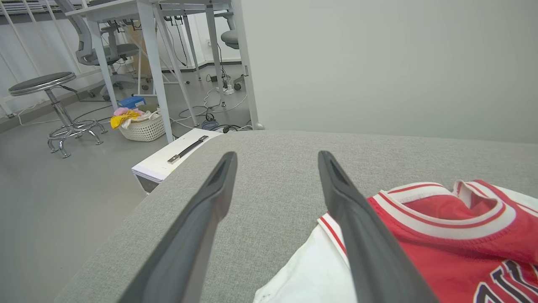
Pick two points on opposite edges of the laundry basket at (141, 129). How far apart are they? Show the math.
Actual size: about 12.6 cm
Edges: (140, 121), (143, 141)
Size in the image = sqrt((143 - 140)^2 + (141 - 121)^2) = 20 px
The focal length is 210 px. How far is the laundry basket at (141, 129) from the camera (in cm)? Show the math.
Distance = focal length * actual size / size in the image = 210 * 12.6 / 20 = 132.3 cm
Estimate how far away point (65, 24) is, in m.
2.130
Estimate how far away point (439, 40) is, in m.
0.472
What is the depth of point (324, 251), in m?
0.214
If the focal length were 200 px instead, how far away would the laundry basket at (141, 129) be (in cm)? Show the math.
Distance = focal length * actual size / size in the image = 200 * 12.6 / 20 = 126.0 cm
